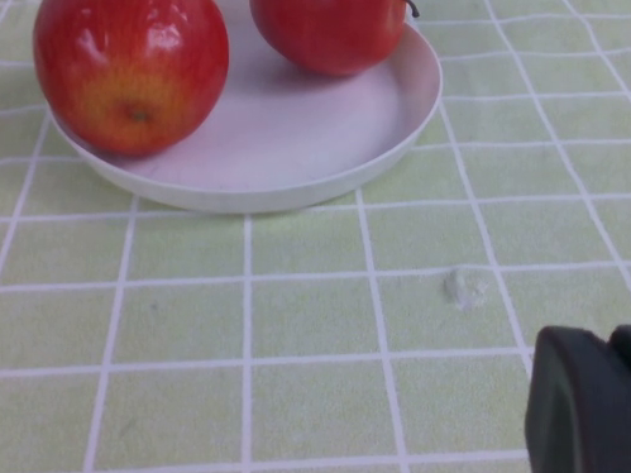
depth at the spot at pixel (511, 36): 43.7 centimeters
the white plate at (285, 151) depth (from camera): 35.4 centimeters
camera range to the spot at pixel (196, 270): 30.4 centimeters
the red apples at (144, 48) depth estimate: 29.7 centimeters
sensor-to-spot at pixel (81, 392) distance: 26.2 centimeters
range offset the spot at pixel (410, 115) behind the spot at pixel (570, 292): 7.2 centimeters
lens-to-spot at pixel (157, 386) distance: 26.4 centimeters
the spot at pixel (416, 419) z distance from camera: 25.4 centimeters
